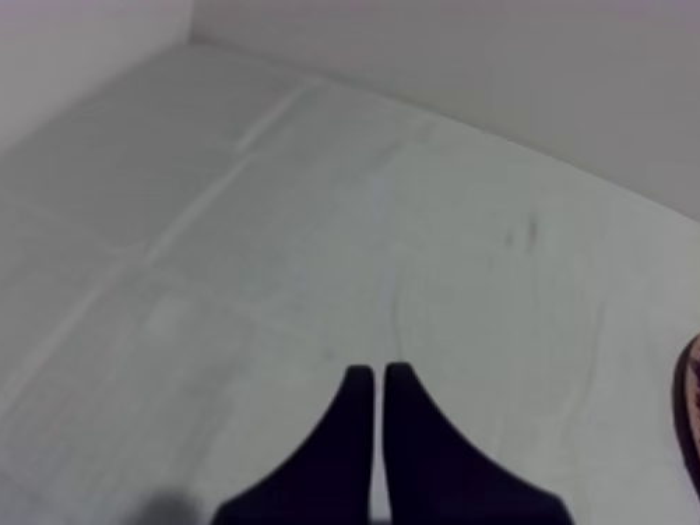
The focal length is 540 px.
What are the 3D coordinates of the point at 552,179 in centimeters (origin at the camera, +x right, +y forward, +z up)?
(23.8, 60.1, 9.9)

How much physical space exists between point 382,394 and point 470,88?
0.589 metres

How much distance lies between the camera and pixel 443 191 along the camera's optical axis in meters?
0.528

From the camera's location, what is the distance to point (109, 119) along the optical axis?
1.718 ft

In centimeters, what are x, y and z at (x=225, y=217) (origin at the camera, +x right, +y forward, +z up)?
(-10.3, 44.1, 3.8)

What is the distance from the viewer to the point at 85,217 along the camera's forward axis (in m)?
0.410

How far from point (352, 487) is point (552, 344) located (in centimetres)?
36.5

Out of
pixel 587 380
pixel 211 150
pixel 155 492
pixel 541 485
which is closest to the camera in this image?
pixel 155 492

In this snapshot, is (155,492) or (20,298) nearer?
(155,492)

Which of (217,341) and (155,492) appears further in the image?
(217,341)

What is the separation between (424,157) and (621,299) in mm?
255

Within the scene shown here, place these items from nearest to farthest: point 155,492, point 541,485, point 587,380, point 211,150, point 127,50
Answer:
point 155,492 → point 541,485 → point 587,380 → point 211,150 → point 127,50

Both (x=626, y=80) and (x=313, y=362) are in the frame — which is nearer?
(x=313, y=362)

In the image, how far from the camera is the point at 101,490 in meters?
0.252

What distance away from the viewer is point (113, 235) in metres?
0.401

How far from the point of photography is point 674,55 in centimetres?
51.9

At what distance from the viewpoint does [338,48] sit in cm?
65.3

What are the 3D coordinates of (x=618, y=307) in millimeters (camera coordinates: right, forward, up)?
(245, 451, -41)

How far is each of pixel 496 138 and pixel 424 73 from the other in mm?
122

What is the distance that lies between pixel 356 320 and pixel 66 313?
20.7cm

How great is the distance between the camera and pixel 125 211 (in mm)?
423

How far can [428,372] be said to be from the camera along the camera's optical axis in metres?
0.361

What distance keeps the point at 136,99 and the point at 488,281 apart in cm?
42.8
